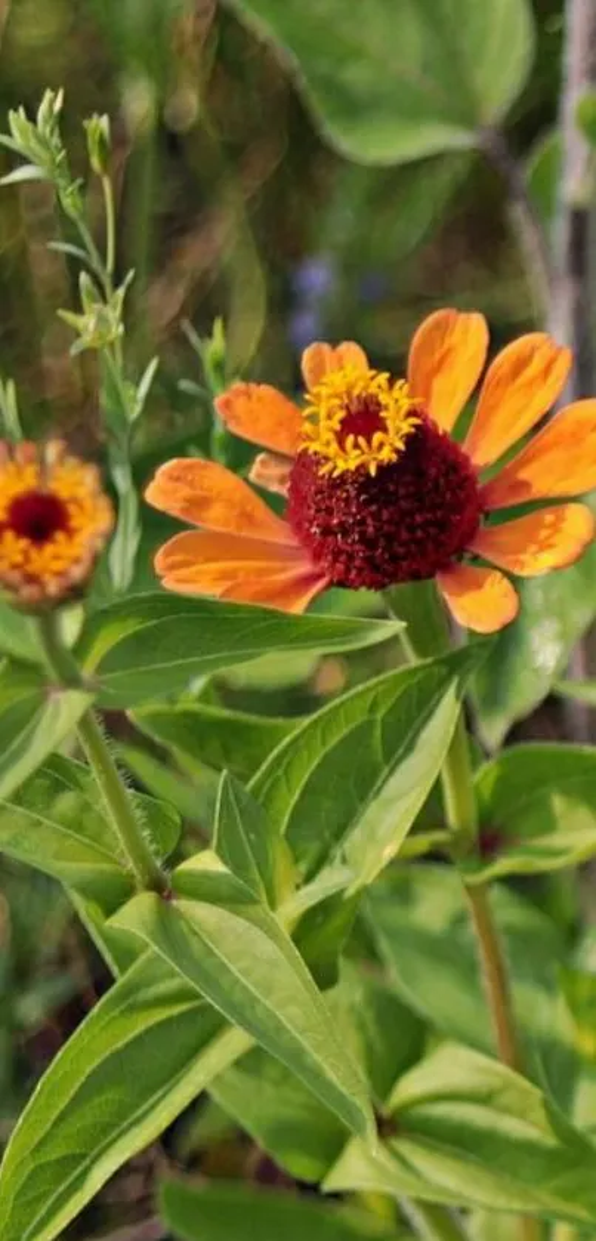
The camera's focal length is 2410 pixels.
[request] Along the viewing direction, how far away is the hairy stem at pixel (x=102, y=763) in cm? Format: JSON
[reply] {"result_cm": 24.3}
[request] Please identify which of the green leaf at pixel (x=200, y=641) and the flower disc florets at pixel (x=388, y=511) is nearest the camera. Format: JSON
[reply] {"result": "green leaf"}
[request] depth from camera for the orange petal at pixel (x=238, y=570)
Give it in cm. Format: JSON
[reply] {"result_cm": 28.1}
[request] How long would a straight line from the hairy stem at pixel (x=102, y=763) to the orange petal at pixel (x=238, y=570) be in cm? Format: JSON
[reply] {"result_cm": 4.5}
